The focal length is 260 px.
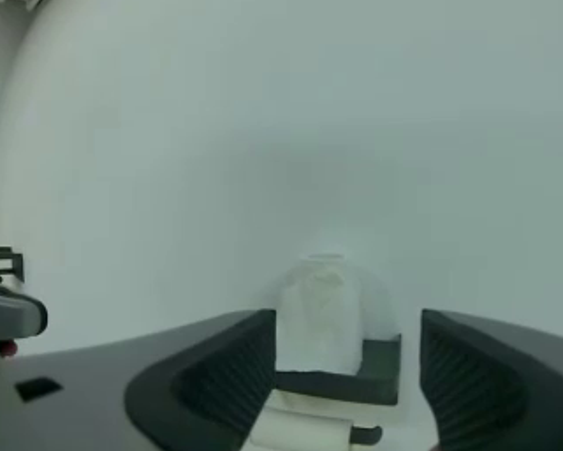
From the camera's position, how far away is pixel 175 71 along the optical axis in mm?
436

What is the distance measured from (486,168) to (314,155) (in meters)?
0.204

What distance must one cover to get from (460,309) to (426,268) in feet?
0.194

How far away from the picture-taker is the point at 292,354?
26.0cm

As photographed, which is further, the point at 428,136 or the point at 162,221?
the point at 162,221

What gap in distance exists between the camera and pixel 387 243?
27.8 cm

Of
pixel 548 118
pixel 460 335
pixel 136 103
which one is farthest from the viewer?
pixel 136 103

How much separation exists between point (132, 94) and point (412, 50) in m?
0.527

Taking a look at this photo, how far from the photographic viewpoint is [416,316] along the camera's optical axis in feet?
0.871

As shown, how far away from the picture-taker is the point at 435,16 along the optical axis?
0.240 m

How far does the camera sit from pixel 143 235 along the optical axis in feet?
1.486

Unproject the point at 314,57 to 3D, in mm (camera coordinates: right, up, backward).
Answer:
(36, 228, -316)

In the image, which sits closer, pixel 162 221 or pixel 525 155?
pixel 525 155

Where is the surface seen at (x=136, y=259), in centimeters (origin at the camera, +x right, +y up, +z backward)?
(-25.4, -6.4, -46.2)

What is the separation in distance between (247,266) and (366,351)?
0.180 metres

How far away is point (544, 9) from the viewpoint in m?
0.167

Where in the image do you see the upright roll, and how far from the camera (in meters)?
(319,317), 0.267 meters

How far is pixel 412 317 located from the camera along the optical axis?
0.876 ft
